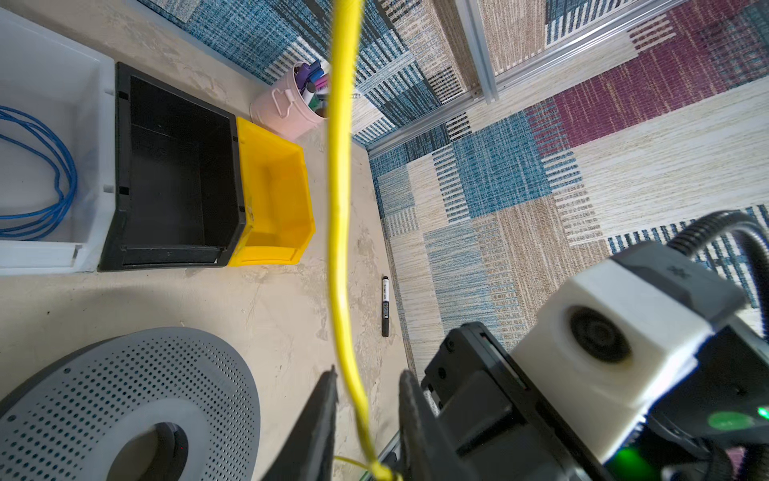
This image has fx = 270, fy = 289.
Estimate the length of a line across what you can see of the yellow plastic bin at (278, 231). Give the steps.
Real size ≈ 18.3 cm
Edge pixels: (270, 263), (278, 136)
Size in the image = √((278 - 270)² + (263 - 136)²) = 127 px
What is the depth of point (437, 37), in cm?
55.9
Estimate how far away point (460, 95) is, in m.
0.75
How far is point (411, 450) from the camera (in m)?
0.07
